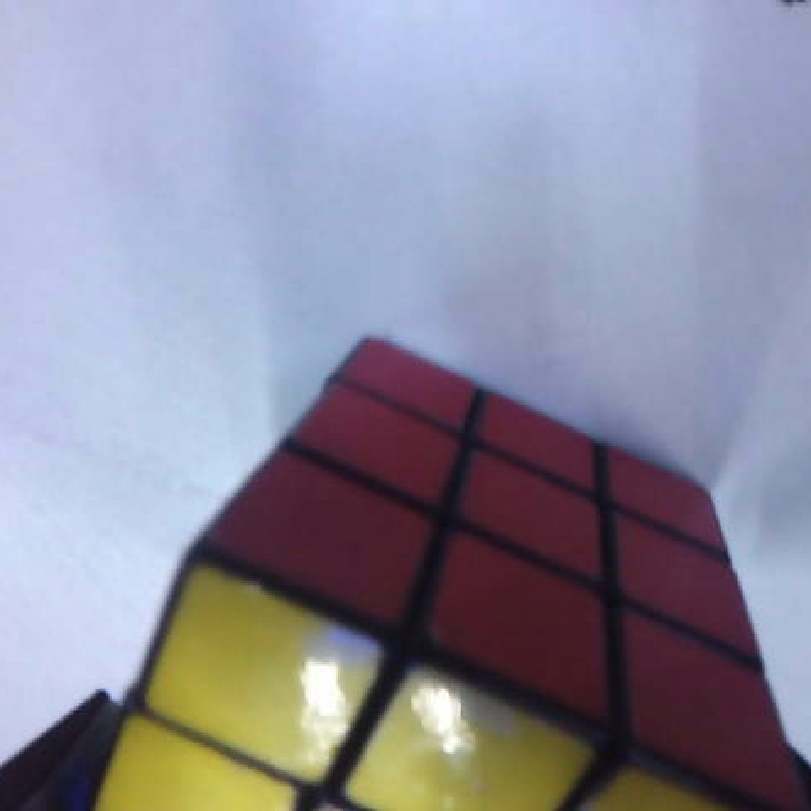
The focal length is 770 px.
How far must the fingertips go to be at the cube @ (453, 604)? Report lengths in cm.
2.7 centimetres
